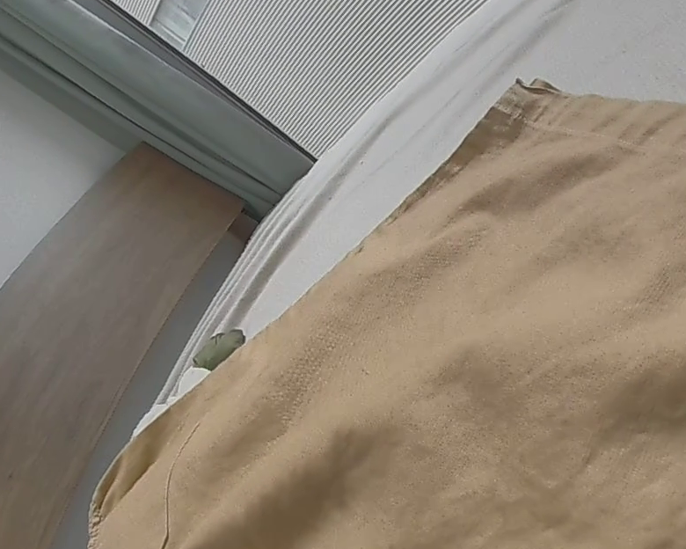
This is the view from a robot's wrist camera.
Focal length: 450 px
Prompt: Along the viewing direction, how far away is the surface at (x=607, y=163) in centimeters? A rough figure will do.
Response: 13

Prompt: Taking the surface at (x=551, y=311) as the reference, how far behind it is the surface at (x=658, y=33) in depth in centimeters? A rough figure will do.
Response: 7

Prompt: So how far away from us is the surface at (x=643, y=186) in this picture in centimeters? A rough figure will do.
Response: 11

Prompt: If I'm looking through this camera, how far away is the surface at (x=224, y=113) in centimeters? A rough figure will do.
Response: 132

Prompt: Which is the closer of the two, the surface at (x=280, y=91) or the surface at (x=646, y=413)?
Response: surface at (x=646, y=413)

